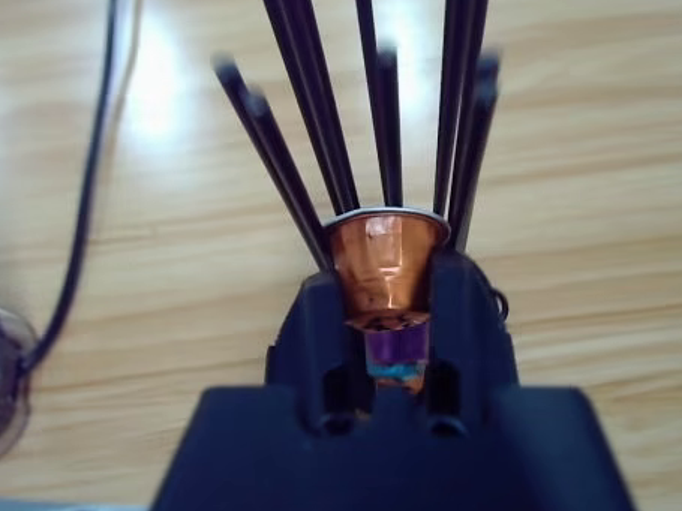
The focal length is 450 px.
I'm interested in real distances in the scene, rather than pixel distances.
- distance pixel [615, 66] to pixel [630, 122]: 5 cm.
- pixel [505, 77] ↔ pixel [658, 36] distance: 13 cm.
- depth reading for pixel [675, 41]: 32 cm.
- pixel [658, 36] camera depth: 33 cm.
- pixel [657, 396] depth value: 22 cm.
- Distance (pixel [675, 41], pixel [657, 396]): 28 cm.
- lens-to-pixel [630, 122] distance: 30 cm.
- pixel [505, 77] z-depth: 33 cm.
